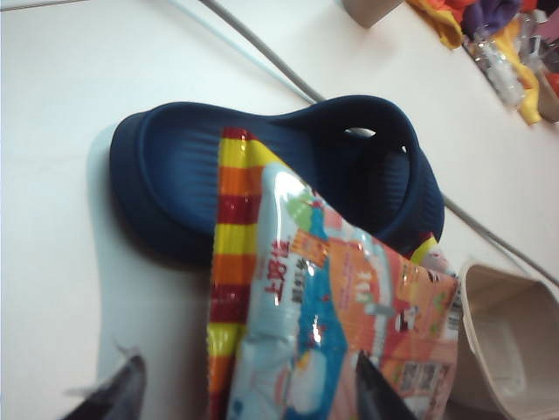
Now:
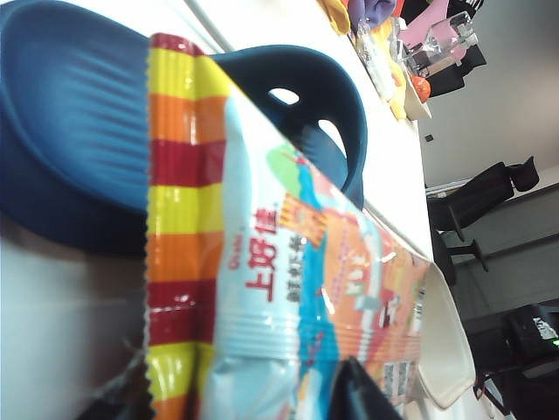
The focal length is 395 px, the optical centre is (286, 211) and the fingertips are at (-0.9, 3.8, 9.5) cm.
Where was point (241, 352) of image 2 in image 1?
[259, 331]
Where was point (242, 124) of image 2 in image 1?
[271, 184]
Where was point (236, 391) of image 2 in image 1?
[256, 355]
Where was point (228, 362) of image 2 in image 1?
[252, 337]
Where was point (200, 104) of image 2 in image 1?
[249, 171]
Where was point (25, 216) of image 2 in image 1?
[155, 242]
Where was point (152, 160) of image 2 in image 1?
[218, 208]
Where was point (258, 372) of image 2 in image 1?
[269, 345]
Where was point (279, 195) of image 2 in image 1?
[292, 230]
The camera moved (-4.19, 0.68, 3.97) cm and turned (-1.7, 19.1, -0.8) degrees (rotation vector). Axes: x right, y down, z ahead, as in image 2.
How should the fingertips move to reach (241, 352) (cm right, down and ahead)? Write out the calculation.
In image 1: (259, 331)
Lens distortion: small
Corrected for the turn = (259, 331) rotated by (1.7, -19.1, 0.8) degrees = (117, 326)
Shift in x = 117 - 241 = -124 px
Pixels from centre = 117 - 286 = -169 px
Depth = (focal length * move right - pixels from centre * move ahead) / shift = (395 * (-4.19) - (-169) * 3.97) / (-124) = (-1655.05 - (-670.93)) / (-124) = -984.12 / (-124) = 7.9 cm
Right of the camera = (x - centre x) * depth / focal length = (241 - 286) * 7.9 / 395 = -0.9 cm
Down from the camera = (y - centre y) * depth / focal length = (352 - 211) * 7.9 / 395 = 2.8 cm
Offset = (right, down, depth) - fingertips = (-0.9, 2.8, 7.9) - (-0.9, 3.8, 9.5) = (0.0, -1.0, -1.6) cm
Between the fingers? maybe
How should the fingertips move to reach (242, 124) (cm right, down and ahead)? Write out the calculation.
In image 1: (271, 184)
Lens distortion: small
Corrected for the turn = (271, 184) rotated by (1.7, -19.1, 0.8) degrees = (132, 169)
Shift in x = 132 - 242 = -110 px
Pixels from centre = 132 - 286 = -154 px
Depth = (focal length * move right - pixels from centre * move ahead) / shift = (395 * (-4.19) - (-154) * 3.97) / (-110) = (-1655.05 - (-611.38)) / (-110) = -1043.67 / (-110) = 9.5 cm
Right of the camera = (x - centre x) * depth / focal length = (242 - 286) * 9.5 / 395 = -1.1 cm
Down from the camera = (y - centre y) * depth / focal length = (124 - 211) * 9.5 / 395 = -2.1 cm
Offset = (right, down, depth) - fingertips = (-1.1, -2.1, 9.5) - (-0.9, 3.8, 9.5) = (-0.2, -5.9, 0.0) cm
Between the fingers? no
